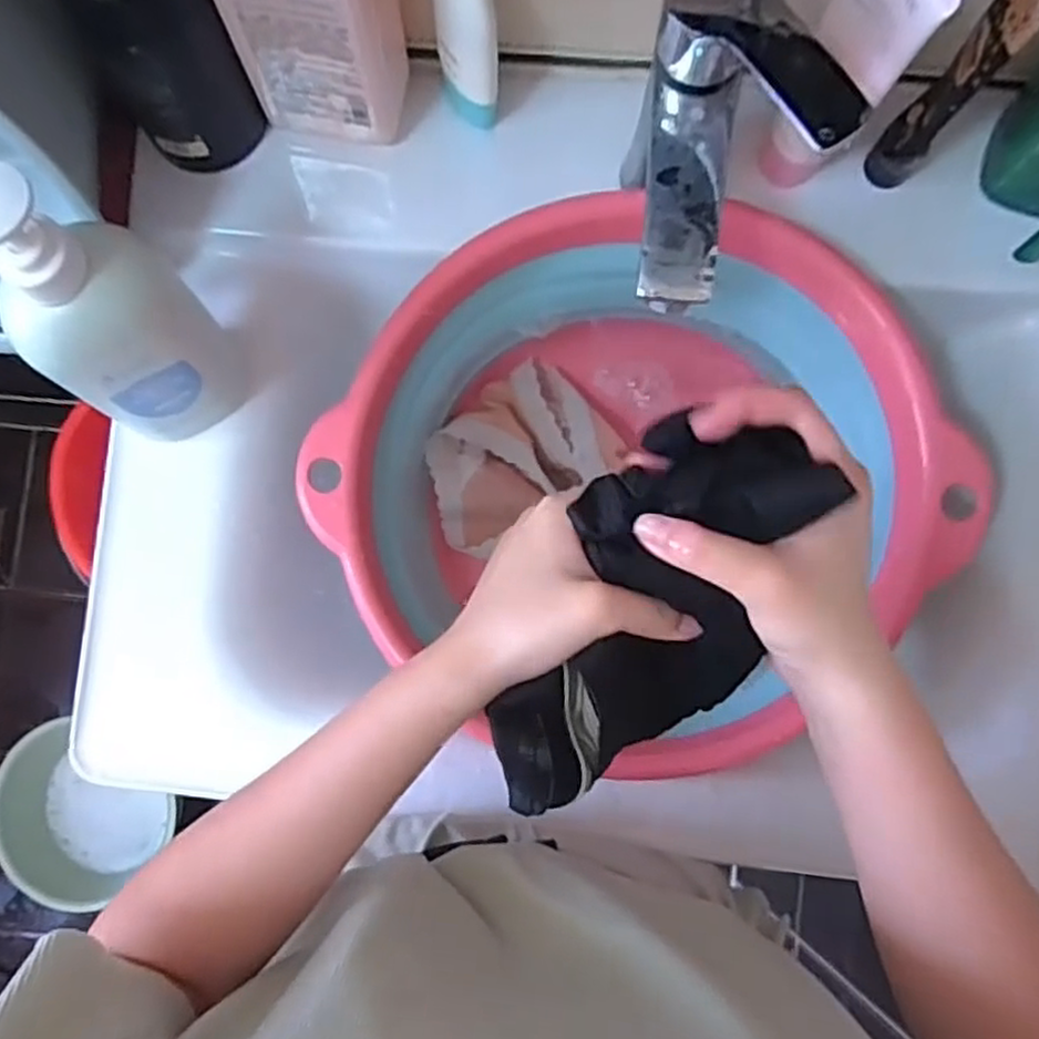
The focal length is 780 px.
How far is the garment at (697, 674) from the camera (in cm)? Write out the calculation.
Opposite edges: (755, 426), (537, 816)
Real span ≈ 18.6 cm
Span in the image = sqrt((755 - 537)^2 + (816 - 426)^2) = 447 px
Distance = focal length * real span / span in the image = 780 * 18.6 / 447 = 32.5 cm
